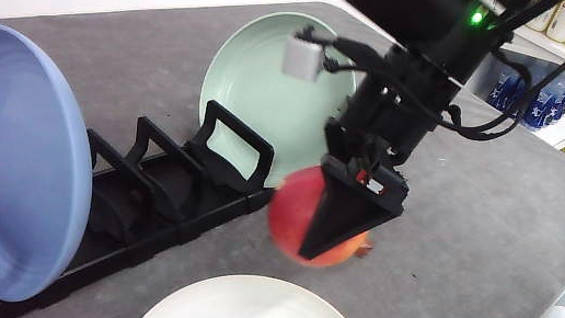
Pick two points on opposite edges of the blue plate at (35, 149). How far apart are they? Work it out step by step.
True span ≈ 17.1 cm
Edge pixels: (36, 46), (36, 294)
Span in pixels = 294 − 46 = 248 px
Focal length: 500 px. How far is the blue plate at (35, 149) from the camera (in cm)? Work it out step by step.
Distance = focal length × true span / span in pixels = 500 × 17.1 / 248 = 34.5 cm
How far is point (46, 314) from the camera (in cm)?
40.6
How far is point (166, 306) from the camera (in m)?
0.419
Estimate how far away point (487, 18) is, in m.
0.310
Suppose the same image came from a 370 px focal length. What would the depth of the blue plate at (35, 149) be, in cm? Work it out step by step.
Distance = focal length × true span / span in pixels = 370 × 17.1 / 248 = 25.5 cm
